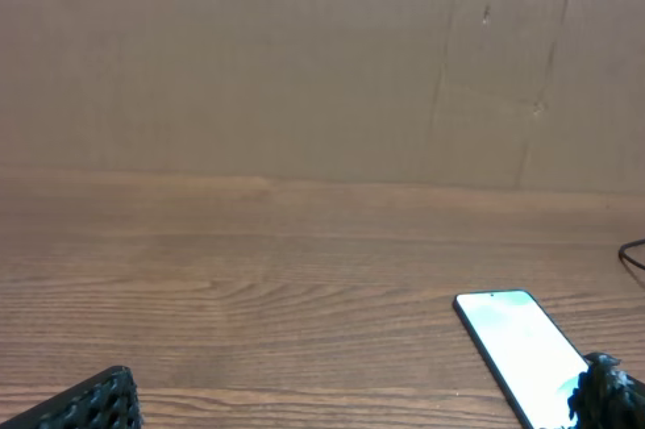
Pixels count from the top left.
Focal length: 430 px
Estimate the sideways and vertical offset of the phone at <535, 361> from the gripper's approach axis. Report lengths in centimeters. Right 14.5 centimeters and down 15.5 centimeters
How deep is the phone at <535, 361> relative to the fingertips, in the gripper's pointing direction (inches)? ~7.1 inches
